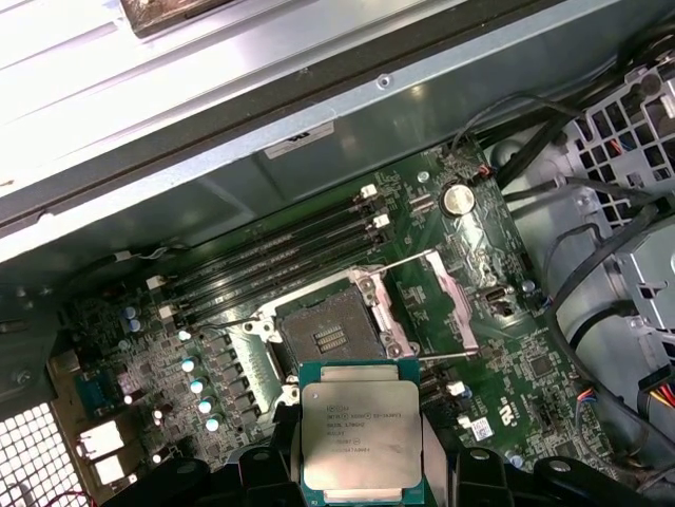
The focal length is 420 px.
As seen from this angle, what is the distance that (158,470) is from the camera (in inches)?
3.92

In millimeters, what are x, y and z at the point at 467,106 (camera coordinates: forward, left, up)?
(207, -65, 76)

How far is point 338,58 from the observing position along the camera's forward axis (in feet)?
0.428

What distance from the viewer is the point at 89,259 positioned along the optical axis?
214mm

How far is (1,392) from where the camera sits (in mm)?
203

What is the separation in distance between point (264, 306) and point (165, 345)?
71mm

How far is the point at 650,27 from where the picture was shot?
204 mm

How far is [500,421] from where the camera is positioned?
10.78 inches

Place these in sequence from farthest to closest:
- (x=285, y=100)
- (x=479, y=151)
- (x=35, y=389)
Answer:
(x=479, y=151) > (x=35, y=389) > (x=285, y=100)

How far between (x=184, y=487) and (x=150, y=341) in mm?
205

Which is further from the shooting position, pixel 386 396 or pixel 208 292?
pixel 208 292

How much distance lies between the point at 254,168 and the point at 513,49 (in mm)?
97

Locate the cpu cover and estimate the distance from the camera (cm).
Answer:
(457, 297), 27.6 cm

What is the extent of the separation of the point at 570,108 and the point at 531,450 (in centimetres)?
22.3

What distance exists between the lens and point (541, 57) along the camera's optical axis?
0.168 metres

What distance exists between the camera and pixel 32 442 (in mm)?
220

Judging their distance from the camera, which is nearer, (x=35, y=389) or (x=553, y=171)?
(x=35, y=389)

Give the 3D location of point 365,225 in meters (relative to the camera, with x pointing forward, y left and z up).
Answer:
(0.273, -0.018, 0.022)
